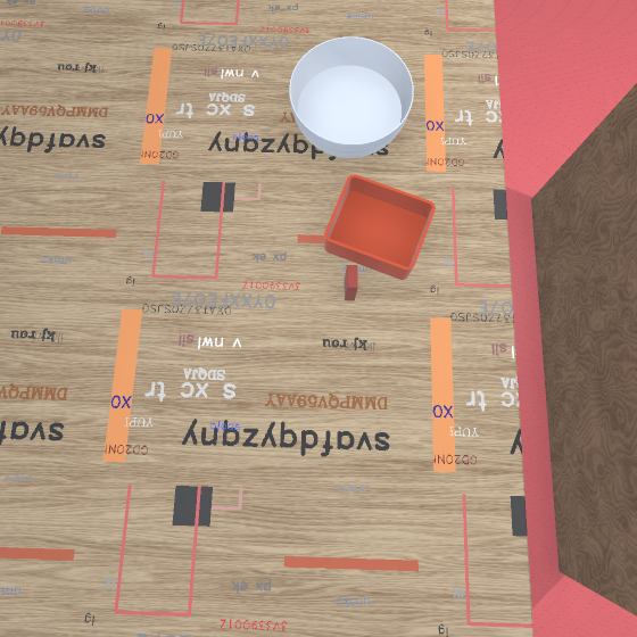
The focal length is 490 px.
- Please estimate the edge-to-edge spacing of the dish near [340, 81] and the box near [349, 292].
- 0.149 metres
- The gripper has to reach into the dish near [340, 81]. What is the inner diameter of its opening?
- 0.145 metres
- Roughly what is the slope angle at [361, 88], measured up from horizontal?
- 0°
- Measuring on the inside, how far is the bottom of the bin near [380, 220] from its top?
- 0.033 metres
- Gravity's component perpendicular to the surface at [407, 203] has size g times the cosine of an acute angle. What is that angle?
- 89°
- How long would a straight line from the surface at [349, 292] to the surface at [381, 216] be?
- 0.116 metres
